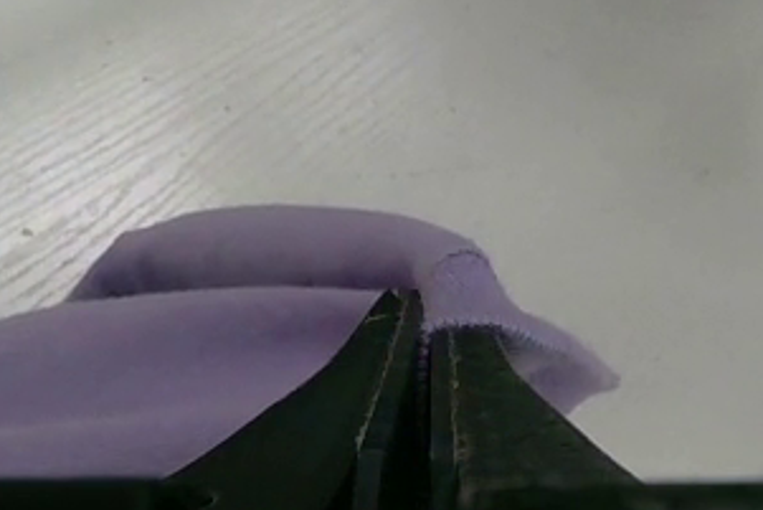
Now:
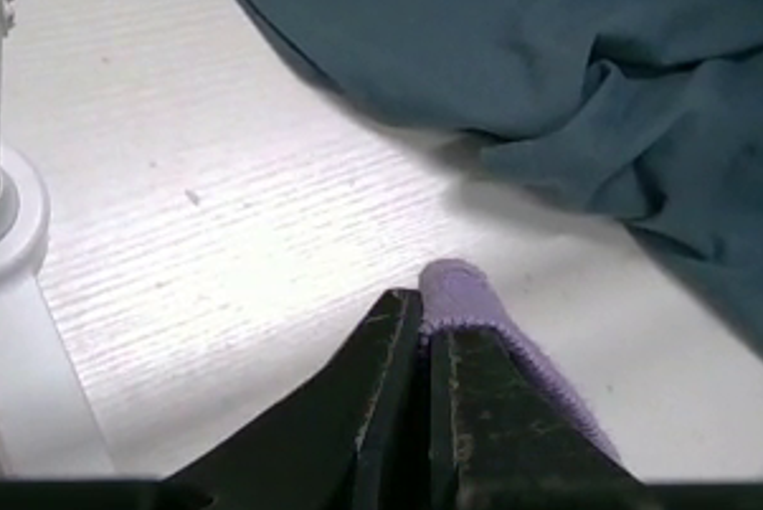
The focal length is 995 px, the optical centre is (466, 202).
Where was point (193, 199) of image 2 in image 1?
out of view
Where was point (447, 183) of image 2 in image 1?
out of view
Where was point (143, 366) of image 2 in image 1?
out of view
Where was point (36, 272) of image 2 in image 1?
out of view
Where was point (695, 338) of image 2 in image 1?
out of view
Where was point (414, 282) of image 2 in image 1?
out of view
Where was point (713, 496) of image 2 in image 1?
on the gripper
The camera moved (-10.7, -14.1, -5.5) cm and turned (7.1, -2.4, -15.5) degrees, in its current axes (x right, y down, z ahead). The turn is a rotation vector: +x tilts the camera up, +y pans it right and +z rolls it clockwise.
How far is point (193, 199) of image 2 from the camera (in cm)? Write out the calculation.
In image 1: out of view, so can't triangulate
Depth ≈ 38.9 cm
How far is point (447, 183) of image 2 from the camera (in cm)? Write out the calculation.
In image 1: out of view, so can't triangulate
Depth ≈ 43.6 cm
